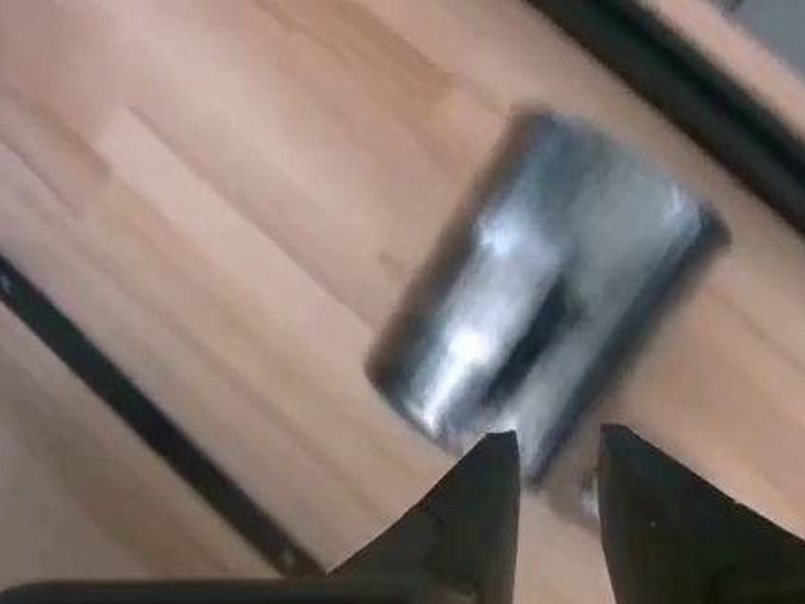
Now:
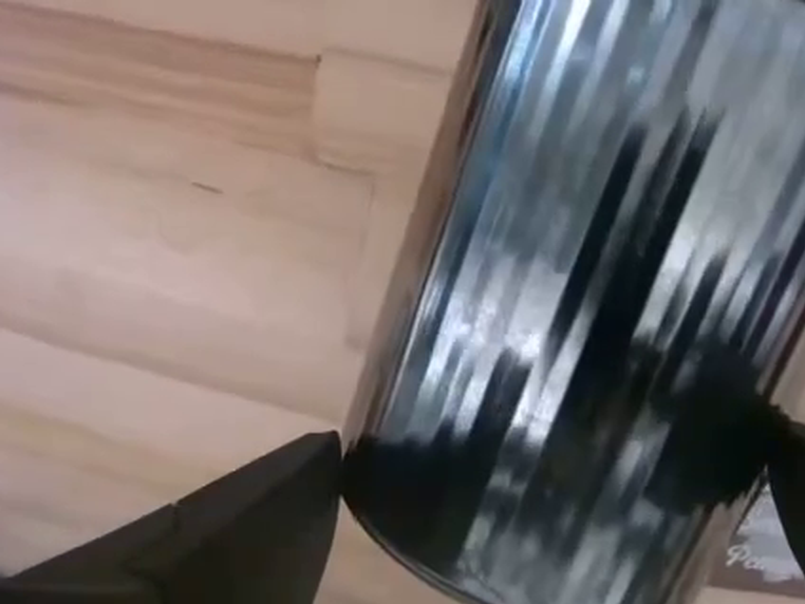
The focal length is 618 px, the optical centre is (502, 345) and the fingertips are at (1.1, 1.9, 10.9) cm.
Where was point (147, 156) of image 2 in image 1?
[310, 74]
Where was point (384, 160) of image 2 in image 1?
[450, 152]
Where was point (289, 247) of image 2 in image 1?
[368, 174]
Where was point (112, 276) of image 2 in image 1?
[246, 136]
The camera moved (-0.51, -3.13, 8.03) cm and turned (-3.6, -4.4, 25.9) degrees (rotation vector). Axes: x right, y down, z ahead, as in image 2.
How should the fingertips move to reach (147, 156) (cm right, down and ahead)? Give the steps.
In image 1: (310, 74)
Lens distortion: small
Without the rotation = (310, 74) rotated by (3.6, 4.4, -25.9) degrees = (249, 138)
Shift in x = 249 - 147 = 102 px
Pixels from centre = 249 - 502 = -253 px
Depth = (focal length * move right - pixels from centre * move ahead) / shift = (618 * (-0.51) - (-253) * 8.03) / 102 = (-315.18 - (-2031.59)) / 102 = 1716.41 / 102 = 16.8 cm
Right of the camera = (x - centre x) * depth / focal length = (147 - 502) * 16.8 / 618 = -9.7 cm
Down from the camera = (y - centre y) * depth / focal length = (156 - 345) * 16.8 / 618 = -5.1 cm
From the fingertips = (right, down, depth) - fingertips = (-9.7, -5.1, 16.8) - (1.1, 1.9, 10.9) = (-10.8, -7.0, 5.9) cm
Between the fingers? no
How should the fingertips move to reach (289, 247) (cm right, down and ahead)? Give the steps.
In image 1: (368, 174)
Lens distortion: small
Without the rotation = (368, 174) rotated by (3.6, 4.4, -25.9) degrees = (344, 202)
Shift in x = 344 - 289 = 55 px
Pixels from centre = 344 - 502 = -158 px
Depth = (focal length * move right - pixels from centre * move ahead) / shift = (618 * (-0.51) - (-158) * 8.03) / 55 = (-315.18 - (-1268.74)) / 55 = 953.56 / 55 = 17.3 cm
Right of the camera = (x - centre x) * depth / focal length = (289 - 502) * 17.3 / 618 = -6.0 cm
Down from the camera = (y - centre y) * depth / focal length = (247 - 345) * 17.3 / 618 = -2.7 cm
From the fingertips = (right, down, depth) - fingertips = (-6.0, -2.7, 17.3) - (1.1, 1.9, 10.9) = (-7.1, -4.6, 6.4) cm
Between the fingers? no
